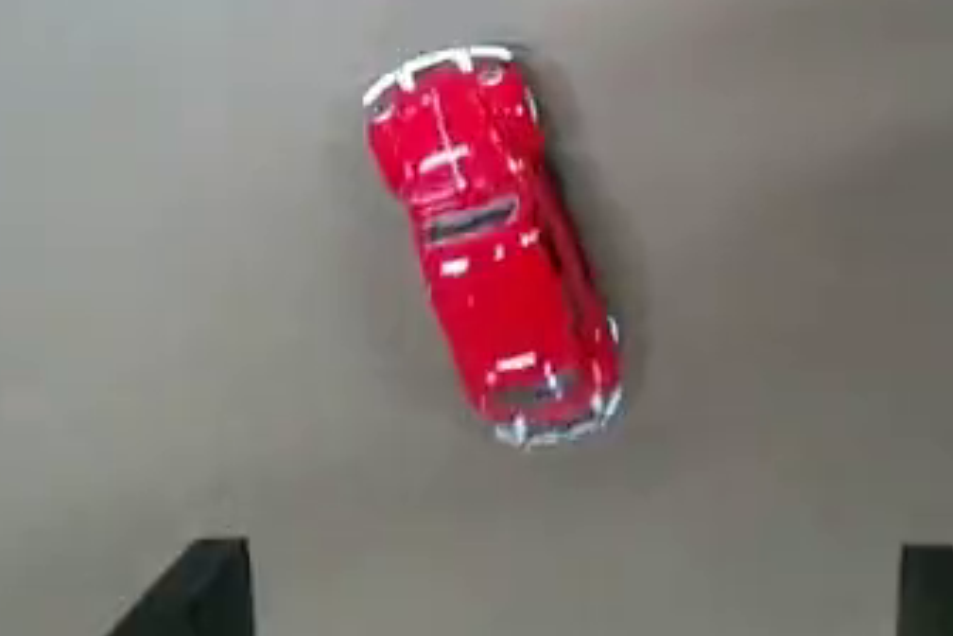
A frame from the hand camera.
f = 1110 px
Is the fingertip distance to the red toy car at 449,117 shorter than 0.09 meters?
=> no
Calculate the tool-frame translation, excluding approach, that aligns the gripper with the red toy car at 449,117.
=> 0.045 meters left, 0.055 meters up
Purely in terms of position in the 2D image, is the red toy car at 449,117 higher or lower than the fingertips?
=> higher
